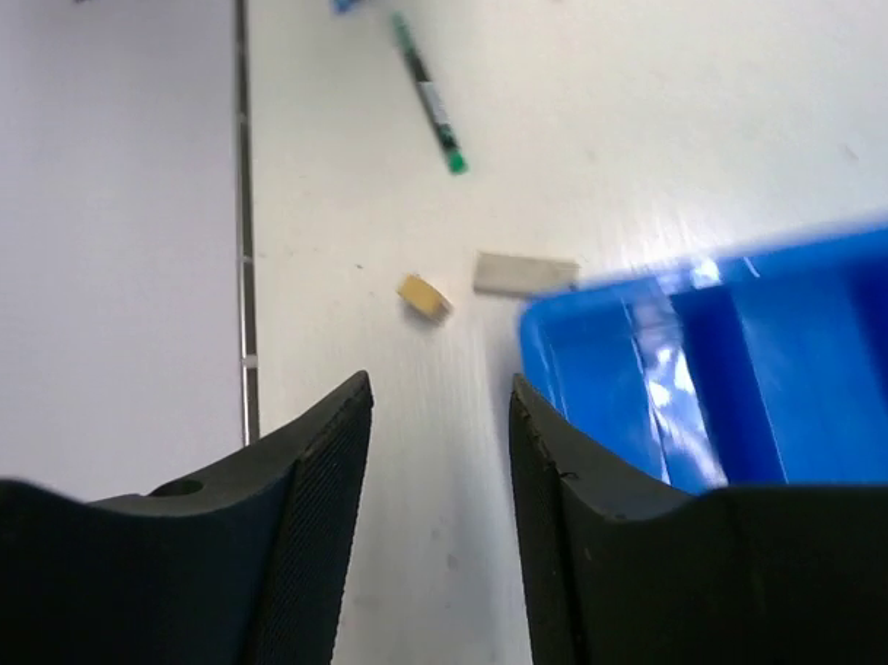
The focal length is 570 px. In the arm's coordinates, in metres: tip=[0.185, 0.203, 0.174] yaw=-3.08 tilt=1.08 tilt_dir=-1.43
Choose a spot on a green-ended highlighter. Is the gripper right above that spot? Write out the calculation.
Green-ended highlighter: at (425, 85)
Going straight down, the gripper lands at: (498, 410)
Offset right in the image ~ -0.043 m
Offset up in the image ~ 0.196 m
Image right, in the arm's axes = (cos(yaw), sin(yaw)) = (cos(-3.08), sin(-3.08)) = (-0.998, -0.062)
Image up, in the arm's axes = (-sin(yaw), cos(yaw)) = (0.062, -0.998)
Move = offset right * image right + offset up * image up = -0.043 * (-0.998, -0.062) + 0.196 * (0.062, -0.998) = (0.055, -0.193) m
Target = tip + move = (0.185, 0.203) + (0.055, -0.193) = (0.240, 0.010) m
Distance to move = sqrt(0.055**2 + (-0.193)**2) = 0.201 m
Lined up (within 0.02 m)? 0.201 >= 0.02, so no
